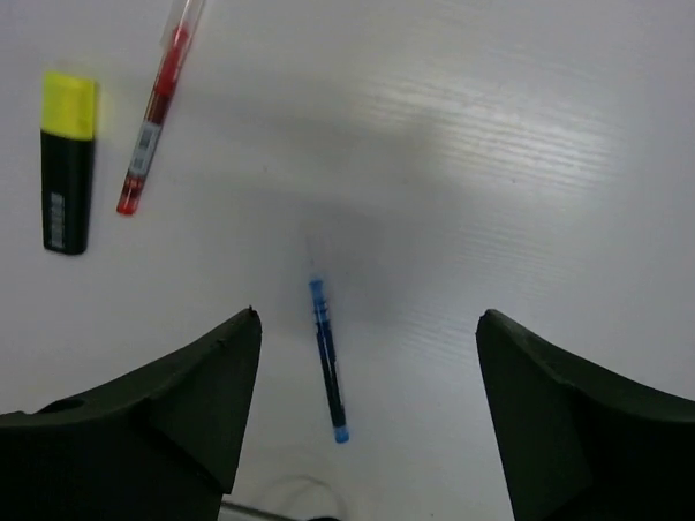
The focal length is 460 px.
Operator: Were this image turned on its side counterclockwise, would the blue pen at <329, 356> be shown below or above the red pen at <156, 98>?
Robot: above
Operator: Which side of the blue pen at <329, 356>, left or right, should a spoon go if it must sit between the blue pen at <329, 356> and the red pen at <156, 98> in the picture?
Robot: left
